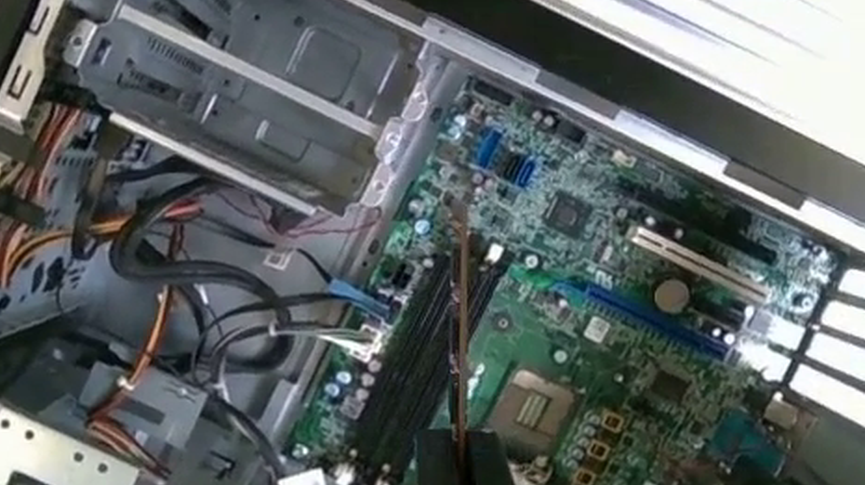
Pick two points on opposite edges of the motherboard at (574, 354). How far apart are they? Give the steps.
Real size ≈ 24.8 cm
Opposite edges: (376, 264), (781, 448)
Size in pixels = √((781 − 376)² + (448 − 264)²) = 445 px
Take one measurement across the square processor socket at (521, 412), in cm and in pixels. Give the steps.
Real size ≈ 4.0 cm
Opposite edges: (499, 401), (560, 432)
Size in pixels = √((560 − 499)² + (432 − 401)²) = 68 px
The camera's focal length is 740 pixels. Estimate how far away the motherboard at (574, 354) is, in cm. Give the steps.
Distance from the camera = focal length × real size / size in pixels = 740 × 24.8 / 445 = 41.2 cm
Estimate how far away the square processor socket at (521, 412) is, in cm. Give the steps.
Distance from the camera = focal length × real size / size in pixels = 740 × 4.0 / 68 = 43.5 cm
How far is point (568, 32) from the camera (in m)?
0.255
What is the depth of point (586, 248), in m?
0.419
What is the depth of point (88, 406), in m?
0.377
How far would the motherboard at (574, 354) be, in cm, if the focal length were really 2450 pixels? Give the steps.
Distance from the camera = focal length × real size / size in pixels = 2450 × 24.8 / 445 = 136.5 cm
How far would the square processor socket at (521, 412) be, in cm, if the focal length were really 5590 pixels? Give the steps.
Distance from the camera = focal length × real size / size in pixels = 5590 × 4.0 / 68 = 328.8 cm
